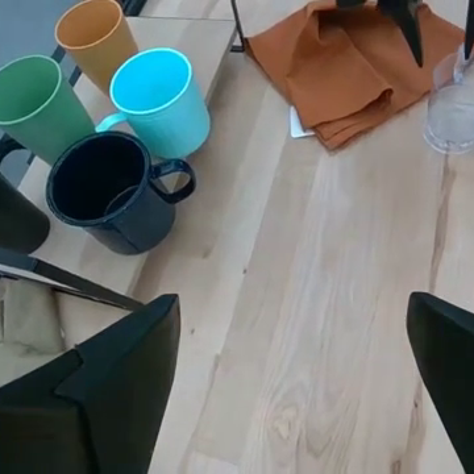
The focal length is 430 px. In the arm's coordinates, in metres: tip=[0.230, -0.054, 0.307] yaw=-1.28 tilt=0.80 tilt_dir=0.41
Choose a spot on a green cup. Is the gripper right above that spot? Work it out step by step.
Green cup: pixel (45, 109)
Where the gripper would land: (313, 408)
Gap right in the picture ≈ -0.229 m
Gap up in the picture ≈ 0.248 m
Picture right, in the arm's axes = (cos(yaw), sin(yaw)) = (cos(-1.28), sin(-1.28)) = (0.287, -0.958)
Picture up, in the arm's axes = (-sin(yaw), cos(yaw)) = (0.958, 0.287)
Move = gap right × picture right + gap up × picture up = -0.229 × (0.287, -0.958) + 0.248 × (0.958, 0.287) = (0.172, 0.291) m
Goal = tip + move = (0.230, -0.054) + (0.172, 0.291) = (0.402, 0.237) m
Distance to move = √(0.172² + 0.291²) = 0.338 m
Lined up (within 0.02 m)? 0.338 ≥ 0.02, so no
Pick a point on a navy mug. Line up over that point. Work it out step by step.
Navy mug: pixel (109, 198)
Where the gripper would land: (313, 408)
Gap right in the picture ≈ -0.208 m
Gap up in the picture ≈ 0.213 m
Picture right, in the arm's axes = (cos(yaw), sin(yaw)) = (cos(-1.28), sin(-1.28)) = (0.287, -0.958)
Picture up, in the arm's axes = (-sin(yaw), cos(yaw)) = (0.958, 0.287)
Move = gap right × picture right + gap up × picture up = -0.208 × (0.287, -0.958) + 0.213 × (0.958, 0.287) = (0.144, 0.260) m
Goal = tip + move = (0.230, -0.054) + (0.144, 0.260) = (0.374, 0.206) m
Distance to move = √(0.144² + 0.260²) = 0.297 m
Already lined up (within 0.02 m)? 0.297 ≥ 0.02, so no
